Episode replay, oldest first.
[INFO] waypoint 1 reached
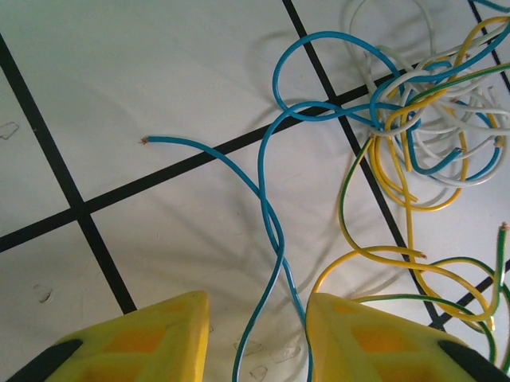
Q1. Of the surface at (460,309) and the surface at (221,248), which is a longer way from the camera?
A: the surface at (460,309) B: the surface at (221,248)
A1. A

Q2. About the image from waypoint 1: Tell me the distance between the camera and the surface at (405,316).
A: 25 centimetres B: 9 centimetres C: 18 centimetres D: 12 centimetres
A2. D

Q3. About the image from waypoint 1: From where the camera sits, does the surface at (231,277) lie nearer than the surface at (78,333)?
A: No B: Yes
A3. A

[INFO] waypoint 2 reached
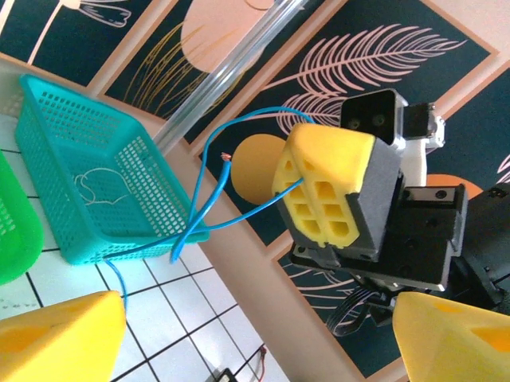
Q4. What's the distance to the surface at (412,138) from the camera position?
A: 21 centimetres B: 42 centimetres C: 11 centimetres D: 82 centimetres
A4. A

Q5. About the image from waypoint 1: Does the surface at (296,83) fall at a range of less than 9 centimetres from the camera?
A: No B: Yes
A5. A

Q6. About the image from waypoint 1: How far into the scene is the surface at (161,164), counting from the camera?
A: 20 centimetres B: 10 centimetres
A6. B

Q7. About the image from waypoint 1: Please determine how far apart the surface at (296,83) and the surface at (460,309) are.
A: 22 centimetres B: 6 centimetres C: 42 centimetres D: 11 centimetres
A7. D

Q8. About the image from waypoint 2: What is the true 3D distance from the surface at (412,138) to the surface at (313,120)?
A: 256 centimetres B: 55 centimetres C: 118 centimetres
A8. B

